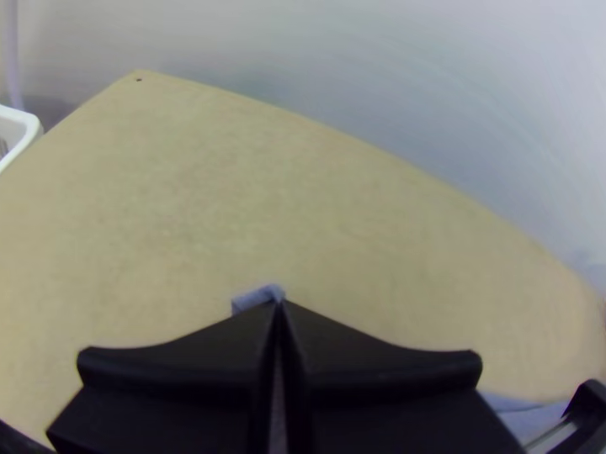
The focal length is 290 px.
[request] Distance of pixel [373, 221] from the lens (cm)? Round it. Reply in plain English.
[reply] 23 cm.
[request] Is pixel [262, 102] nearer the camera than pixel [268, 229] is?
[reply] no
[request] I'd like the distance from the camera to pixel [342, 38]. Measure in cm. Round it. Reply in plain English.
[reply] About 30 cm from the camera.
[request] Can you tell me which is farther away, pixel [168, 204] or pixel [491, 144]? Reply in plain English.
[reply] Farther: pixel [491, 144]
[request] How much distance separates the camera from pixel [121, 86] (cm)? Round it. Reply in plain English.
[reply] Its depth is about 25 cm.
